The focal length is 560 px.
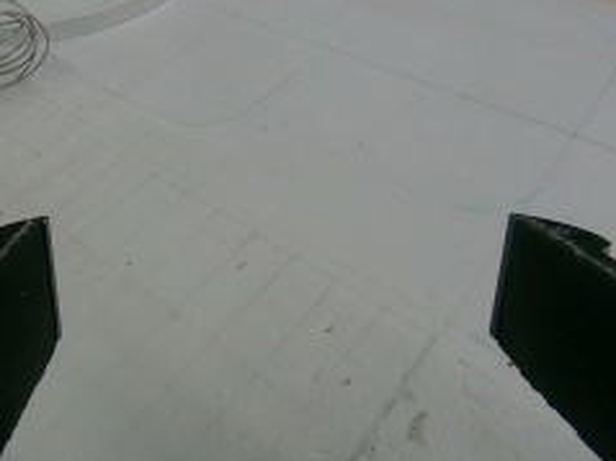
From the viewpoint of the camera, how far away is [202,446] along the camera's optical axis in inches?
6.62

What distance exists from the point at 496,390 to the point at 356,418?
45mm

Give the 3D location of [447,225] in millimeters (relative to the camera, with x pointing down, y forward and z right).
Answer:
(-2, 232, 53)

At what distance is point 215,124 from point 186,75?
0.05m

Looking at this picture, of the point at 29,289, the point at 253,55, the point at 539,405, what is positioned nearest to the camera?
the point at 29,289

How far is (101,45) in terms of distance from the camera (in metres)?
0.32

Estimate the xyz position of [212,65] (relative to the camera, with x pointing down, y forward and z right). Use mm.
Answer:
(-92, 307, -53)

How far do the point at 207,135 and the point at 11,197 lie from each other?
95 millimetres

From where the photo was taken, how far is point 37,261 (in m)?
0.09

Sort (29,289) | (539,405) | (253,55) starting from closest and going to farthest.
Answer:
(29,289) → (539,405) → (253,55)

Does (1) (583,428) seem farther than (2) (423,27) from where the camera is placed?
No

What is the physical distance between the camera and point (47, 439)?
0.17m

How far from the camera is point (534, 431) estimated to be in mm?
178

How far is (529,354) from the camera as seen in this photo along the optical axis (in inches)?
3.96

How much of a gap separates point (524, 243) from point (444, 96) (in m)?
0.20

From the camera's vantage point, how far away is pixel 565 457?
6.85 inches

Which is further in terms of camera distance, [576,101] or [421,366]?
[576,101]

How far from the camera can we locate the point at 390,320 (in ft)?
0.66

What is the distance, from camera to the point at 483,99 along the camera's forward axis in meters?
0.29

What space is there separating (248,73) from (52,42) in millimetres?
130

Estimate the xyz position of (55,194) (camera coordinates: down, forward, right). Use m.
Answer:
(-0.016, 0.237, -0.113)

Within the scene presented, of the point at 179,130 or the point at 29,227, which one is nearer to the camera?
the point at 29,227

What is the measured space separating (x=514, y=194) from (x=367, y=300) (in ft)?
0.27
